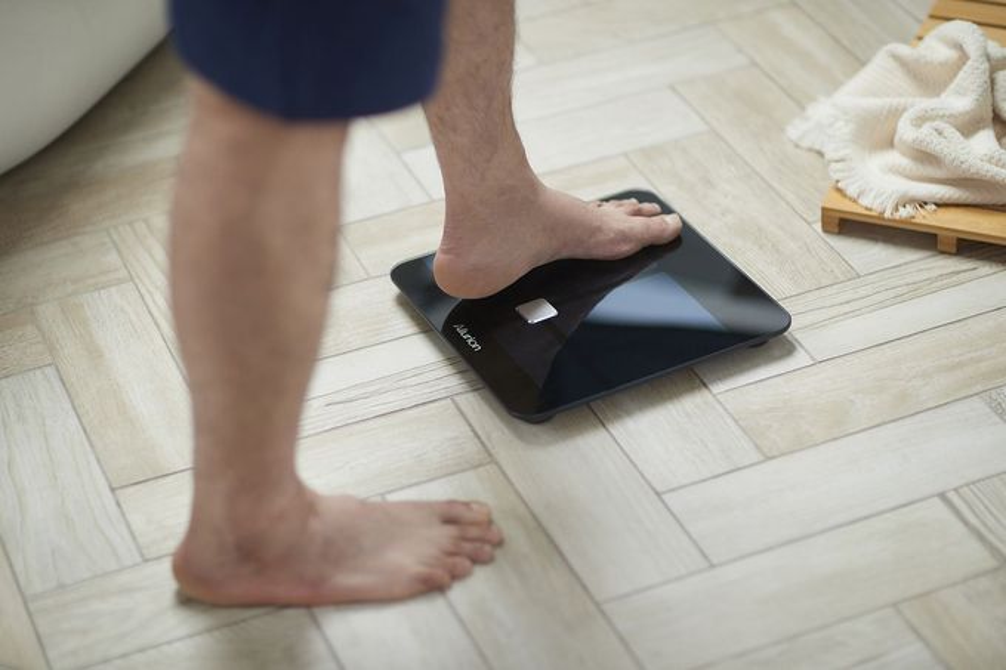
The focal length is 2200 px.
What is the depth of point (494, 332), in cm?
178.5
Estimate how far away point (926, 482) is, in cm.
166.4
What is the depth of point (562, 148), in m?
2.077
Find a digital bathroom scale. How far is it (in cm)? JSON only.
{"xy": [598, 321], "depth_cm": 179.2}
